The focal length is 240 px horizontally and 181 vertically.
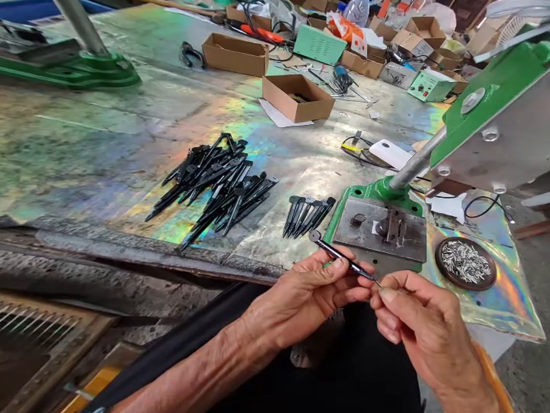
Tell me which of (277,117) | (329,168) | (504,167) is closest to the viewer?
(504,167)

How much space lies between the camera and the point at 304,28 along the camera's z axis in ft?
2.20

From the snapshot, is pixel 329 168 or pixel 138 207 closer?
pixel 138 207

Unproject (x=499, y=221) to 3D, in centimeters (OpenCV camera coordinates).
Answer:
(51.1, 5.8, 44.6)

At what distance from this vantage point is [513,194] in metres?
1.23

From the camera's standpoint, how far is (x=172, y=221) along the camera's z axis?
0.42m

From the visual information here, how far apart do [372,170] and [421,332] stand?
0.41 meters

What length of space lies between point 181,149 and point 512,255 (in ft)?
2.31

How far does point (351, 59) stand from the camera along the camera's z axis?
725mm

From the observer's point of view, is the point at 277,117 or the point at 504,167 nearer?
the point at 504,167

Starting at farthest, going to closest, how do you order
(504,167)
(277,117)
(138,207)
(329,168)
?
(277,117) > (329,168) > (138,207) > (504,167)

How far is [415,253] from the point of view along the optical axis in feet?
1.12

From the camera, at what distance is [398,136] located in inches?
23.32

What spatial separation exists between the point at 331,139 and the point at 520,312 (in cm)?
57.7

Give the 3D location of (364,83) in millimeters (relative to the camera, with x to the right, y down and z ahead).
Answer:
(293, -568, 728)

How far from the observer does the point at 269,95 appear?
57.6cm

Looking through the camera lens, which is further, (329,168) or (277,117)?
(277,117)

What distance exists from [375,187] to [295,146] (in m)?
0.22

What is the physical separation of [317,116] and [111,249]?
50.0cm

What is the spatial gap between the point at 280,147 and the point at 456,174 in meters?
0.40

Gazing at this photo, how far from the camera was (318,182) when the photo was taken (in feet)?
1.56

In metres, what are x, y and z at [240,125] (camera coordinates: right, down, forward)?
(-0.073, -0.234, 0.549)

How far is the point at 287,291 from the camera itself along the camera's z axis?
232 millimetres
